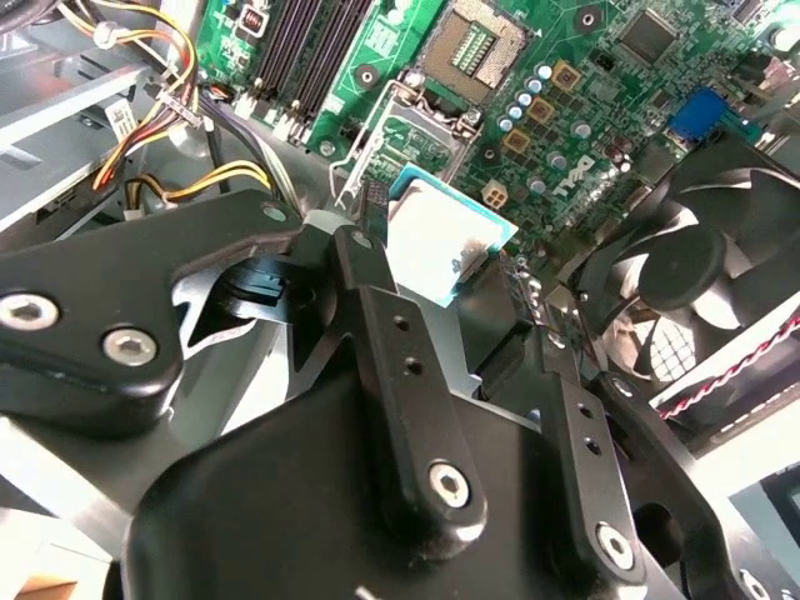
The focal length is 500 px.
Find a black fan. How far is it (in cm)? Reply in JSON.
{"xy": [700, 276], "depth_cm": 17.4}
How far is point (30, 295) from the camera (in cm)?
6.4
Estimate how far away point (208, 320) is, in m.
0.101
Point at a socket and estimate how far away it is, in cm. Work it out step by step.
Location: (478, 46)
Edge pixels: (438, 26), (508, 71)
Size in the image = sqrt((508 - 438)^2 + (71 - 26)^2) = 83 px
Real size ≈ 4.0 cm
Depth = focal length * real size / size in the image = 500 * 4.0 / 83 = 24.1 cm
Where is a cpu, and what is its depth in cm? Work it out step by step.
Location: (440, 241)
Edge pixels: (405, 288), (462, 194)
Size in the image = sqrt((462 - 405)^2 + (288 - 194)^2) = 110 px
Real size ≈ 3.5 cm
Depth = focal length * real size / size in the image = 500 * 3.5 / 110 = 15.9 cm
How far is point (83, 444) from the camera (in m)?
0.063
